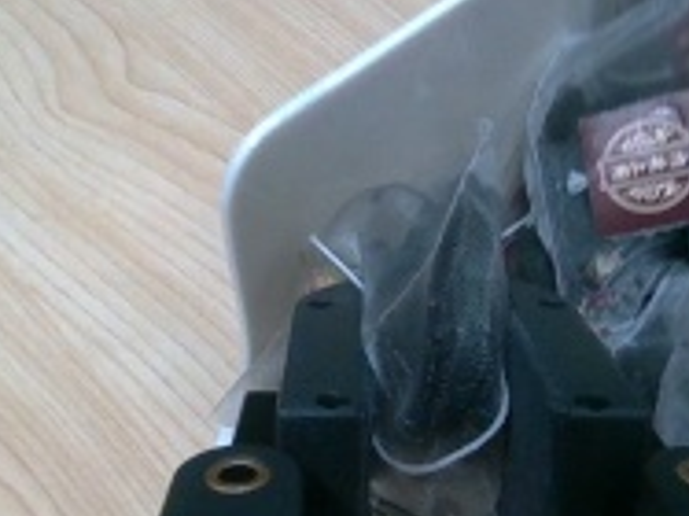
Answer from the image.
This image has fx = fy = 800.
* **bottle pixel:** Can't see any bottle
* **box position in the image:** (381,112)
